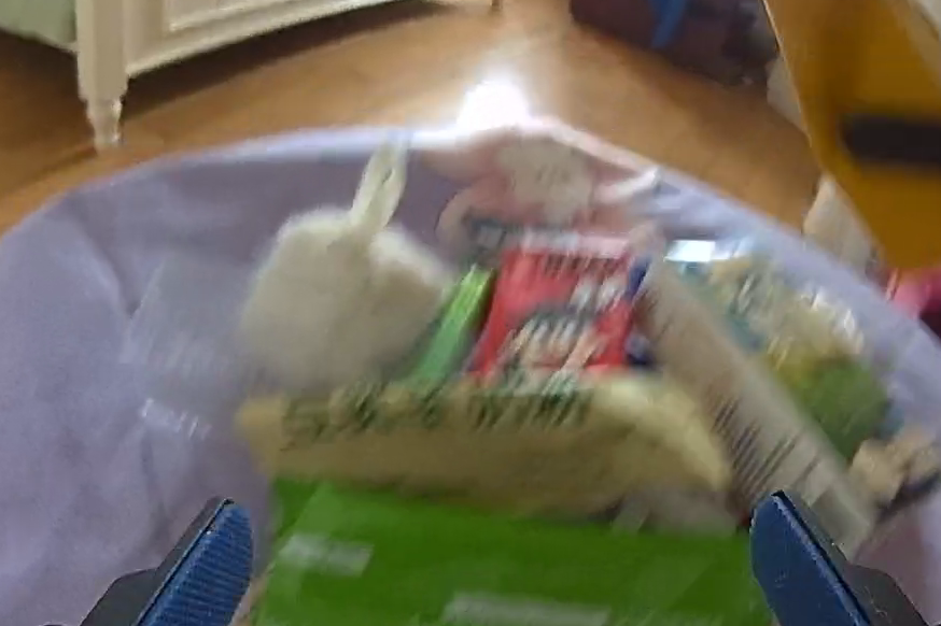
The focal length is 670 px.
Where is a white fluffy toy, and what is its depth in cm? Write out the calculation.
Location: (331, 290)
Edge pixels: (296, 216), (408, 359)
Apparent span = sqrt((408 - 296)^2 + (359 - 216)^2) = 182 px
Physical span ≈ 6.2 cm
Distance from the camera = focal length * physical span / apparent span = 670 * 6.2 / 182 = 22.8 cm
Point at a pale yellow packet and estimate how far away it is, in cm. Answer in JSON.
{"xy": [471, 430], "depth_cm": 16.7}
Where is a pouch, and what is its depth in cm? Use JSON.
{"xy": [867, 98], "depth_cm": 17.9}
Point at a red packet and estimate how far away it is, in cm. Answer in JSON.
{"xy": [555, 314], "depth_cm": 23.1}
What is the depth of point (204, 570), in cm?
8.7
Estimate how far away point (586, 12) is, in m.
2.49
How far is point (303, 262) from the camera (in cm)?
20.9
